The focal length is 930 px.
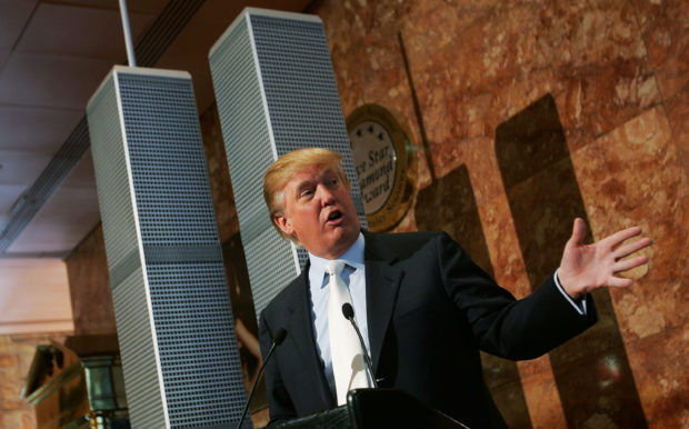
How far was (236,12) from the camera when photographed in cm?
604

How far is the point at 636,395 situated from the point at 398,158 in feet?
6.33

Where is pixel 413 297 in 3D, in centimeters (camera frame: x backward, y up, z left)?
(-226, -20, -17)

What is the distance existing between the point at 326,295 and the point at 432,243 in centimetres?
32

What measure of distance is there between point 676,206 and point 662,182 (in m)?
0.11

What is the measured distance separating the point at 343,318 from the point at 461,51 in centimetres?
261

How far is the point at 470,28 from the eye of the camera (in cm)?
455

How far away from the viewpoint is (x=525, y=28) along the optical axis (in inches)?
165

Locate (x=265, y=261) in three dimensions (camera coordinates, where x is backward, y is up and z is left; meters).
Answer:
(-3.95, -0.20, 0.34)

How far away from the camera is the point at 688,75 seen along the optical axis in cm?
346

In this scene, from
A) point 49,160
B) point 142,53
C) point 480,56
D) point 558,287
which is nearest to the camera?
point 558,287

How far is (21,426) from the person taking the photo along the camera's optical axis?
11.2 m

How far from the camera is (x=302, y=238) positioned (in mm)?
2484

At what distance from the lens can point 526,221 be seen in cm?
419

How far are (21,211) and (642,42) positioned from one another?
6.90 metres

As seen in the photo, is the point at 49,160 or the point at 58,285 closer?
the point at 49,160

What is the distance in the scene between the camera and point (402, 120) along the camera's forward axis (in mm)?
5031

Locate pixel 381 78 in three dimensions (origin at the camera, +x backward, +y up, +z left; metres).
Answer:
(-5.25, 0.77, -0.21)

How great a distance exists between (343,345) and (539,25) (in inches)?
92.2

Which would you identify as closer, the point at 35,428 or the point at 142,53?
the point at 142,53

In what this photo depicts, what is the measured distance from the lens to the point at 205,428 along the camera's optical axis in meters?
4.03

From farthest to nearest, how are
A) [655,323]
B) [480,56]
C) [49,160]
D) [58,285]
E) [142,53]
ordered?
[58,285] → [49,160] → [142,53] → [480,56] → [655,323]
